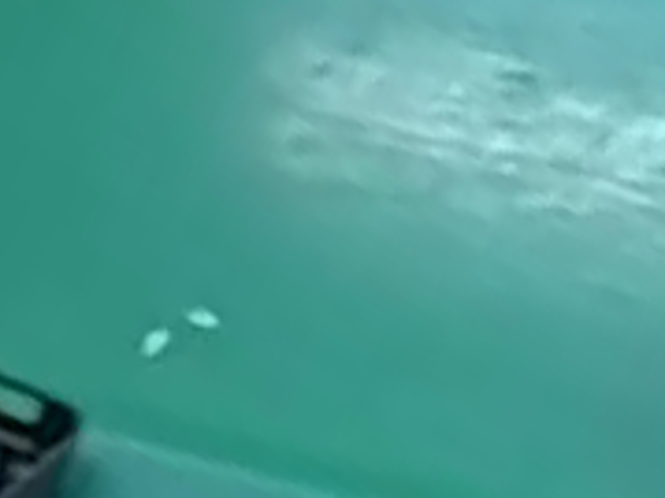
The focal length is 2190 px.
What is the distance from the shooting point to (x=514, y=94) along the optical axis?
0.497 m

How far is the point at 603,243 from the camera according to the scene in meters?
0.470

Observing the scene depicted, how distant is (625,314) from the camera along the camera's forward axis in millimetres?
457

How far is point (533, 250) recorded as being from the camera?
468 mm

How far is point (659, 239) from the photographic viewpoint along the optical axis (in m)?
0.470

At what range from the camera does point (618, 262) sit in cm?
46.6

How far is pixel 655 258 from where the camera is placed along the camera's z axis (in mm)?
466
